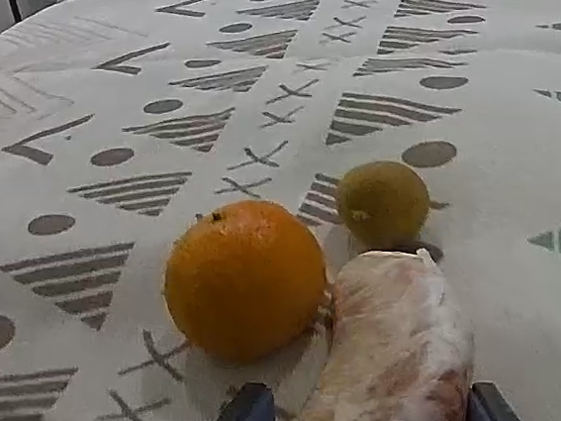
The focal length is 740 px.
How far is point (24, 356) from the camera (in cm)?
20.2
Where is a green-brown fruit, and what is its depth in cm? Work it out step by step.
Position in the image: (381, 198)
Opposite edges: (339, 215), (428, 193)
Size in the image = √((428 - 339)² + (215 - 193)²) = 92 px
Real size ≈ 2.7 cm
Distance = focal length · real size / size in the image = 740 · 2.7 / 92 = 21.7 cm
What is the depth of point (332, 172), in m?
0.256
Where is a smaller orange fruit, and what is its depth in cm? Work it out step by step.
Position in the image: (243, 273)
Opposite edges: (173, 319), (316, 239)
Size in the image = √((316 - 173)² + (319 - 239)²) = 164 px
Real size ≈ 4.3 cm
Distance = focal length · real size / size in the image = 740 · 4.3 / 164 = 19.4 cm
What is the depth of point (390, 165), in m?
0.224
